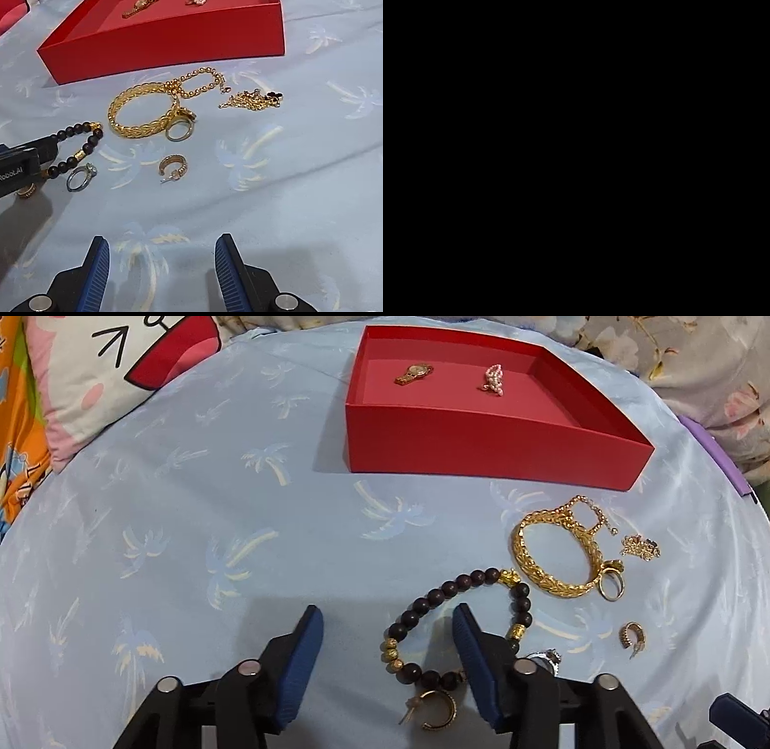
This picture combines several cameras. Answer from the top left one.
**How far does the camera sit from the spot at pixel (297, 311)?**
About 7.4 cm from the camera.

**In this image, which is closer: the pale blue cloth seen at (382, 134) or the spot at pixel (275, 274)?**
The spot at pixel (275, 274) is in front.

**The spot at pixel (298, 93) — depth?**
21.5 cm.

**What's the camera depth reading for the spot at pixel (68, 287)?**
Maybe 8.3 cm.

